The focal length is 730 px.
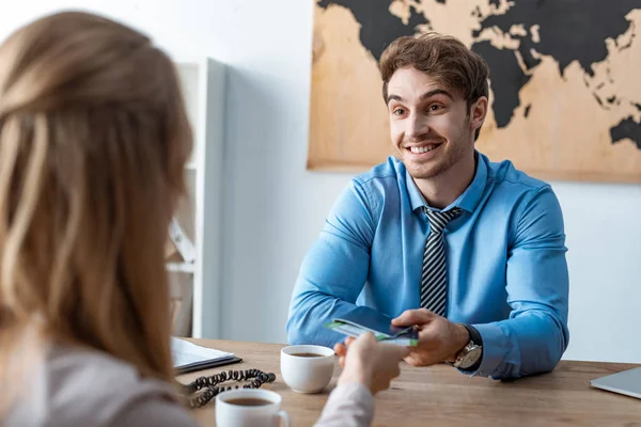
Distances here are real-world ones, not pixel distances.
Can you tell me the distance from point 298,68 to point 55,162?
243 cm

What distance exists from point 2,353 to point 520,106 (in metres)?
2.51

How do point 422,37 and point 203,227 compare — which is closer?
point 422,37

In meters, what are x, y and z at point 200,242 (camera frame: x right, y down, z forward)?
(-0.49, 0.12, 2.95)

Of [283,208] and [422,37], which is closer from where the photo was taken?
[422,37]

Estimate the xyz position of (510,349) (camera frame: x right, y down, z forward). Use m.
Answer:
(0.39, 0.28, 1.49)

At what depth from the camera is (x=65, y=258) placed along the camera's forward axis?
69cm

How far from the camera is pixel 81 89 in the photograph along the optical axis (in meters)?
0.69

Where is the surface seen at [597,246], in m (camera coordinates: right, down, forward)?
(1.09, 0.13, 2.88)

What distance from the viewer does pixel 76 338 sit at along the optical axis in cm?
72

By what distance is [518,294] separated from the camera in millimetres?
1750

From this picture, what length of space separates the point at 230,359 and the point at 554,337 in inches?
28.1

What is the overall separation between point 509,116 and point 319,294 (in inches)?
57.2

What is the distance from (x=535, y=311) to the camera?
169 cm

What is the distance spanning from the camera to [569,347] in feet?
9.57

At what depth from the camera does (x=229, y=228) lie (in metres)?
3.14

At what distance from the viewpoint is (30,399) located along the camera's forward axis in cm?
65

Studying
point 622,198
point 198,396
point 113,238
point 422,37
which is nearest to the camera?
point 113,238

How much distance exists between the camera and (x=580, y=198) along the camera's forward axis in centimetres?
288

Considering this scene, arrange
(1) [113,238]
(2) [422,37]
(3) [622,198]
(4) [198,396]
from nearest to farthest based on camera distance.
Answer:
1. (1) [113,238]
2. (4) [198,396]
3. (2) [422,37]
4. (3) [622,198]

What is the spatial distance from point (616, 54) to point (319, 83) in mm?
1162

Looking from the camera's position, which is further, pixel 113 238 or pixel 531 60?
pixel 531 60

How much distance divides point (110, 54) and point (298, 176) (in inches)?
92.7
